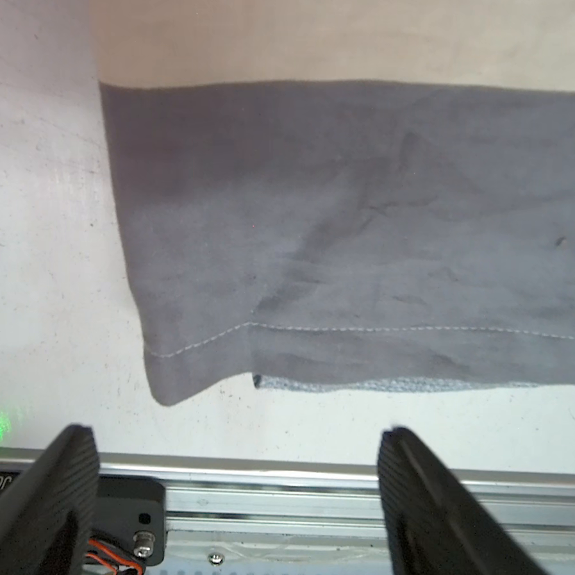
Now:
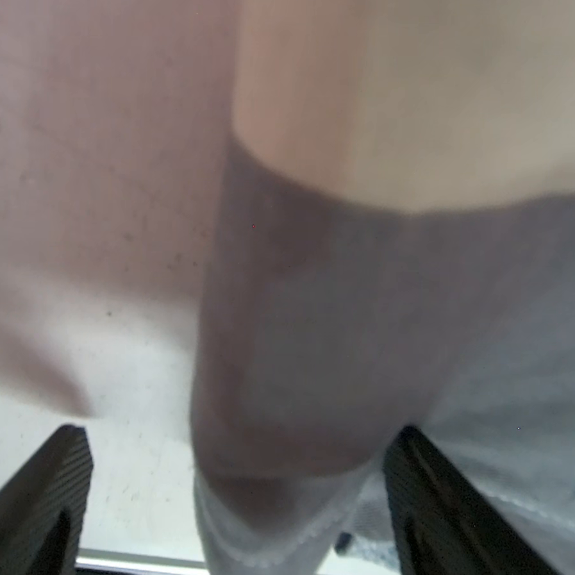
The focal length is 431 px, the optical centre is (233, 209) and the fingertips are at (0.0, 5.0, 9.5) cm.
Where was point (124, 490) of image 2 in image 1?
[127, 379]
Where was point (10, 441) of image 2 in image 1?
[52, 349]
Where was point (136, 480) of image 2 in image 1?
[133, 367]
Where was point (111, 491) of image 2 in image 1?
[119, 383]
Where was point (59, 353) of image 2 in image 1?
[70, 261]
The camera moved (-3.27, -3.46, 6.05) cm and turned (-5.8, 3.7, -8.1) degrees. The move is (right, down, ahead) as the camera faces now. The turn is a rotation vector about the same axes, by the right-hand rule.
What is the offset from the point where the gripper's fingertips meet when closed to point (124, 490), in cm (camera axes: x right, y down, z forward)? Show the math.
In image 1: (127, 379)
Lens distortion: small
Corrected for the turn = (127, 379) rotated by (5.8, -3.7, 8.1) degrees = (81, 315)
Parallax in y = 315 − 490 = -175 px
Pixels from centre = 315 − 209 = 106 px
Depth = (focal length × move down − pixels from centre × move ahead) / parallax = (431 × (-3.46) − 106 × 6.05) / (-175) = (-1491.26 − 641.3) / (-175) = -2132.56 / (-175) = 12.2 cm
Right of the camera ≈ -3.1 cm
Down from the camera ≈ 7.4 cm
From the fingertips = (right, down, depth) − fingertips = (-3.1, 7.4, 12.2) − (0.0, 5.0, 9.5) = (-3.1, 2.4, 2.7) cm
Would closing now pinch that exact spot? no
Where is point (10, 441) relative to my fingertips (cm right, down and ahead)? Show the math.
In image 1: (52, 349)
Lens distortion: small
Corrected for the turn = (52, 349) rotated by (5.8, -3.7, 8.1) degrees = (8, 277)
Parallax in y = 277 − 441 = -164 px
Pixels from centre = 277 − 209 = 68 px
Depth = (focal length × move down − pixels from centre × move ahead) / parallax = (431 × (-3.46) − 68 × 6.05) / (-164) = (-1491.26 − 411.4) / (-164) = -1902.66 / (-164) = 11.6 cm
Right of the camera ≈ -6.0 cm
Down from the camera ≈ 5.9 cm
From the fingertips = (right, down, depth) − fingertips = (-6.0, 5.9, 11.6) − (0.0, 5.0, 9.5) = (-6.0, 0.9, 2.1) cm
Would closing now pinch that exact spot? no
